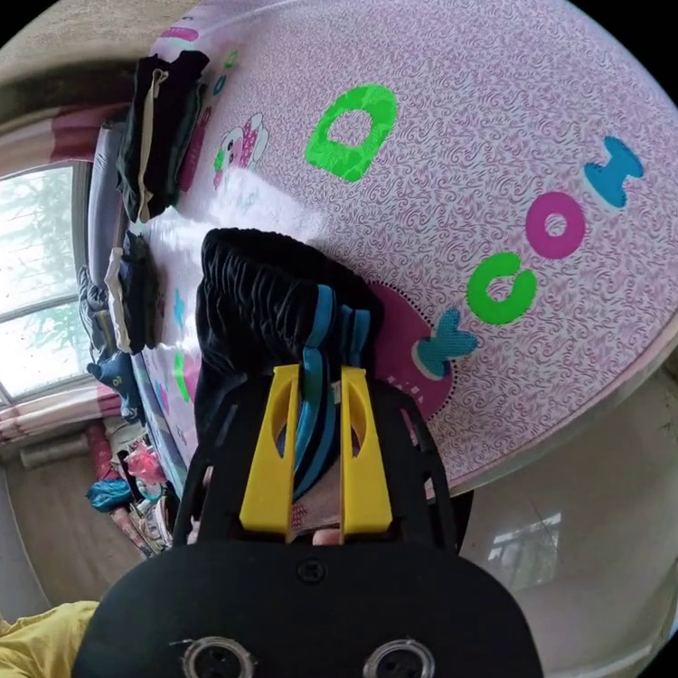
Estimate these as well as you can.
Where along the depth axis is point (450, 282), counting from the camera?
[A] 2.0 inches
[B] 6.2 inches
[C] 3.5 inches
[B] 6.2 inches
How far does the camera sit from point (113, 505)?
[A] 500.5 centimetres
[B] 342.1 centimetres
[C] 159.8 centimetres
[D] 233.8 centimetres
[C] 159.8 centimetres
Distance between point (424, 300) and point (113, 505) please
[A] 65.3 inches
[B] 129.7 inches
[B] 129.7 inches
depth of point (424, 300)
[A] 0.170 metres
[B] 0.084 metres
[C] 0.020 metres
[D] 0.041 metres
[A] 0.170 metres
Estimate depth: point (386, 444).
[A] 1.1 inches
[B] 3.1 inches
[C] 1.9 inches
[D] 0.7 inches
[B] 3.1 inches
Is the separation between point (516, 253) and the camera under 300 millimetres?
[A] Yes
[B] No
[A] Yes
